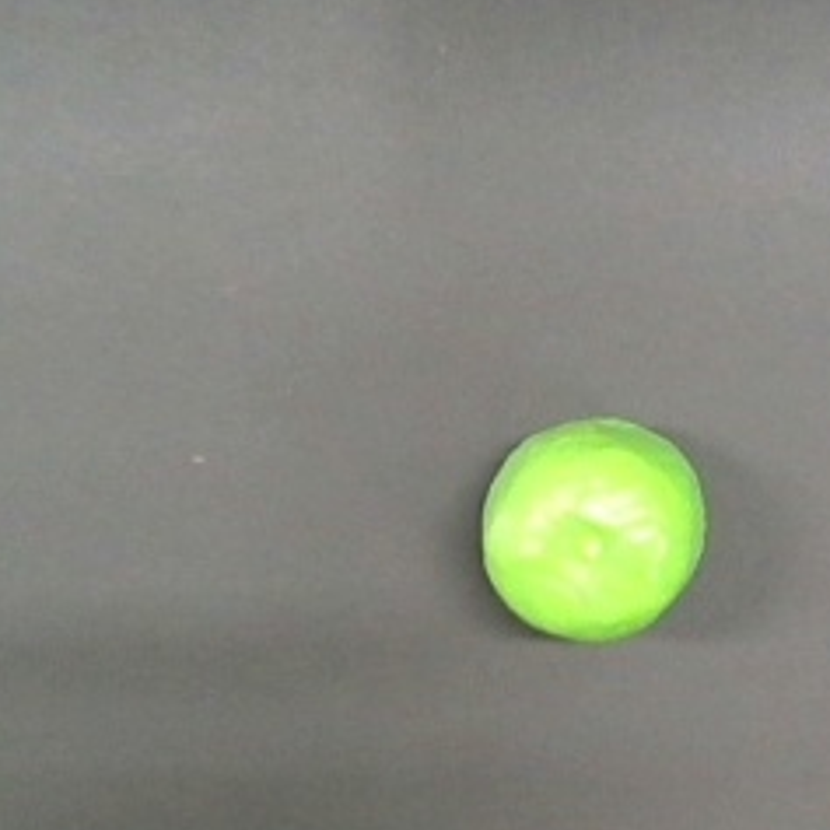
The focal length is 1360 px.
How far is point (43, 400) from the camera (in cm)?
50.0
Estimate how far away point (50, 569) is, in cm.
51.2
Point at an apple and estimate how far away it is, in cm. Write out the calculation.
Pixel: (597, 530)
Edge pixels: (481, 530), (705, 530)
Span in the image = 705 − 481 = 224 px
Physical span ≈ 7.5 cm
Distance = focal length × physical span ÷ span in the image = 1360 × 7.5 ÷ 224 = 45.5 cm
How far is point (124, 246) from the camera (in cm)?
48.9
